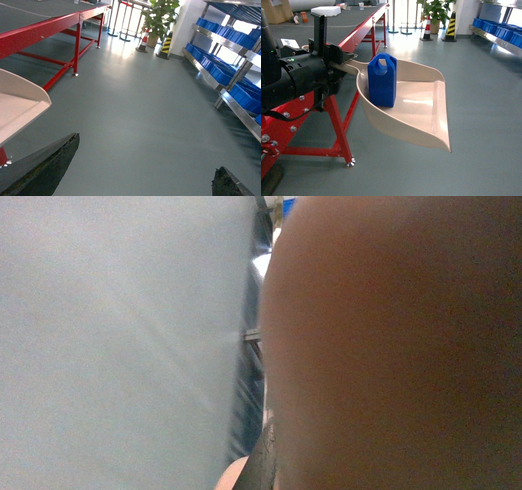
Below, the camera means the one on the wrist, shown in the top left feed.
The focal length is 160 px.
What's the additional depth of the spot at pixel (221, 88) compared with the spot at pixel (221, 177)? 232.4 centimetres.
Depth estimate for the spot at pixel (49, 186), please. 7.8 centimetres from the camera.
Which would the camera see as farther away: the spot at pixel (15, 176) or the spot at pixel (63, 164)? I think the spot at pixel (63, 164).
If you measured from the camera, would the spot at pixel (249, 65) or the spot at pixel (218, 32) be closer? The spot at pixel (249, 65) is the nearer one.
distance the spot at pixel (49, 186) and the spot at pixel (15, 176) About 2.1 centimetres apart.
